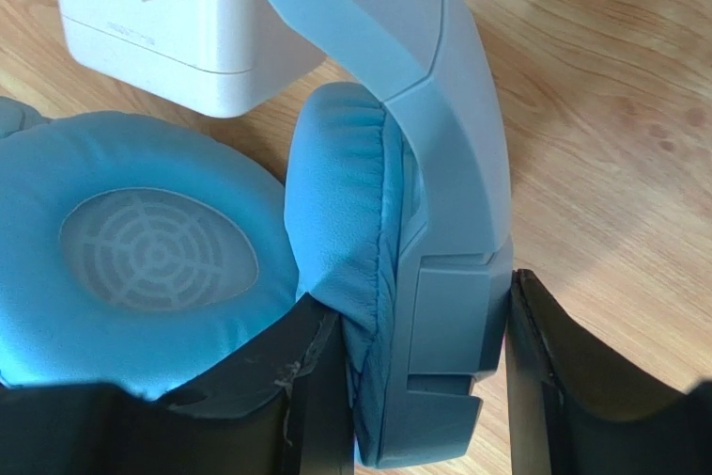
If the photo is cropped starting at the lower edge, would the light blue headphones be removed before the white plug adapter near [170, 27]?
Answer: yes
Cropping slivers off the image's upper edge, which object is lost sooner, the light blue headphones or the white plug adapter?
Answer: the white plug adapter
